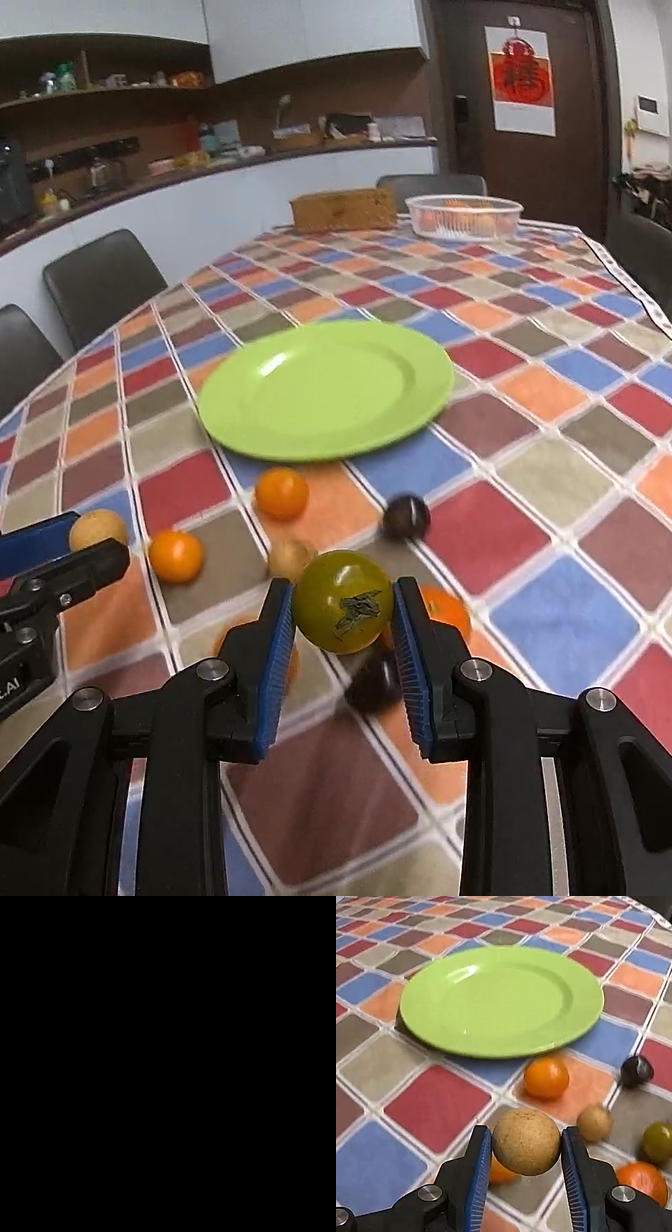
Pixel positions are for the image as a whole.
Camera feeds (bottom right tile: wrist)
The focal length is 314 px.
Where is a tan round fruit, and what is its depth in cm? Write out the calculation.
Position in the image: (526, 1143)
Edges: (492, 1142), (560, 1142)
Apparent span = 560 - 492 = 68 px
True span ≈ 2.6 cm
Distance from the camera = focal length × true span / apparent span = 314 × 2.6 / 68 = 12.0 cm
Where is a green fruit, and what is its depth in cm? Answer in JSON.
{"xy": [661, 1141], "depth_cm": 19.5}
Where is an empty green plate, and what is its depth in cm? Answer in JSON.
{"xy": [501, 1003], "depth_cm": 34.0}
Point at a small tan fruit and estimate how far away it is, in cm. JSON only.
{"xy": [594, 1121], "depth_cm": 20.6}
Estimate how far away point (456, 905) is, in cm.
65.5
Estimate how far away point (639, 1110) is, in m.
0.239
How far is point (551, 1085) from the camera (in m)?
0.233
